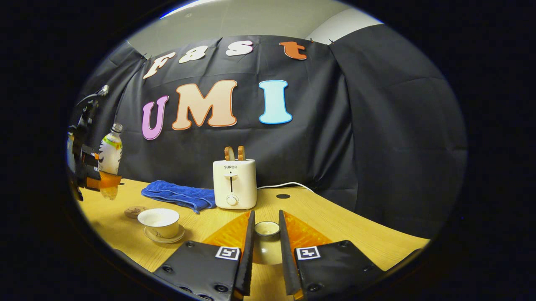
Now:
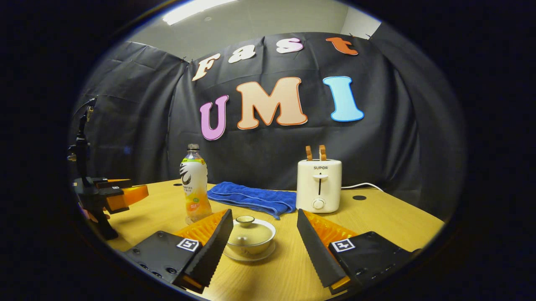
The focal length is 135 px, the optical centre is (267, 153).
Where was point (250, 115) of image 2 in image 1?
[184, 116]
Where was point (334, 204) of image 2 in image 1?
[248, 201]
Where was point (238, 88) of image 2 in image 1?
[178, 89]
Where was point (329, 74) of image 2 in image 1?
[267, 78]
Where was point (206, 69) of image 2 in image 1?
[157, 68]
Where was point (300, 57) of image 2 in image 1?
[244, 60]
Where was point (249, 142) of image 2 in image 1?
[182, 142]
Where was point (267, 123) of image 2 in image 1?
[198, 124]
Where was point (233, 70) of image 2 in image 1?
[180, 71]
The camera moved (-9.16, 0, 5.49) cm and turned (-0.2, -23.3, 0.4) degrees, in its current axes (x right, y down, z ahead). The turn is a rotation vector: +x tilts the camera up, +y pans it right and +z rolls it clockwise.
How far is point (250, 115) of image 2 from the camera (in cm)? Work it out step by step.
Match in image 1: (184, 116)
Lens distortion: too large to triangulate
Estimated depth ≈ 73.2 cm
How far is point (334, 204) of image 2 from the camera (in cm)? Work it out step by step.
Match in image 1: (248, 201)
Lens distortion: too large to triangulate
Estimated depth ≈ 33.3 cm
